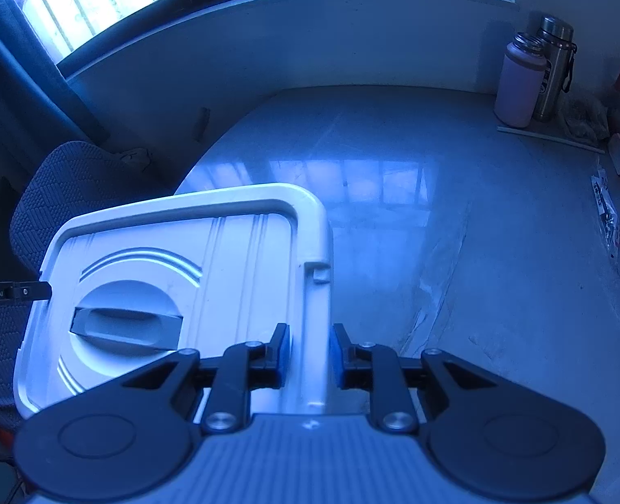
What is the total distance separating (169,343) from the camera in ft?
0.512

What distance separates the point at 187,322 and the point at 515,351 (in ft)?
1.079

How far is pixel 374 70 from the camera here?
549 millimetres

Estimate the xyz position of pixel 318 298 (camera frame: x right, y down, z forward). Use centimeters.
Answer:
(0.5, 2.4, 15.1)

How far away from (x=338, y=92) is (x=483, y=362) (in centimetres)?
57.1

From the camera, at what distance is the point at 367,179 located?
0.434 m

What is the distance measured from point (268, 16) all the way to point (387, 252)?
1.752 feet

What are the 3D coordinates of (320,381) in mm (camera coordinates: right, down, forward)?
(5, 59, 128)

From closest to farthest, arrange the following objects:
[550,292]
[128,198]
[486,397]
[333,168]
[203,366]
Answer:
[486,397]
[203,366]
[550,292]
[333,168]
[128,198]

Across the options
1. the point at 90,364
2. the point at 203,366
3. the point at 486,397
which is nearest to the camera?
the point at 486,397

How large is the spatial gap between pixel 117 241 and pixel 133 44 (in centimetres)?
69.7

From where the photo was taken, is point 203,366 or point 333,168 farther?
point 333,168

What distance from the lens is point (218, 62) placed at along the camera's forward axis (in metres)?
0.588

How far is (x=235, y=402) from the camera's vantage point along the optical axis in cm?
6.2

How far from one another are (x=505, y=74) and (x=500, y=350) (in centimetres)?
46.6

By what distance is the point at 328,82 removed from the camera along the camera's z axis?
1.974ft

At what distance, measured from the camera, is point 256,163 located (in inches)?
19.94

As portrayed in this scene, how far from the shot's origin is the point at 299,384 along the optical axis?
0.423 feet

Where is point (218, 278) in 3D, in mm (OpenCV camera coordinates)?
(-54, 16, 172)

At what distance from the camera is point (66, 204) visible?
0.569m

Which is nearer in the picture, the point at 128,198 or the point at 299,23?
the point at 299,23

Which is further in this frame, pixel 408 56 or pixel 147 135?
pixel 147 135

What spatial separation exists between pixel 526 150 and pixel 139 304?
0.585 m
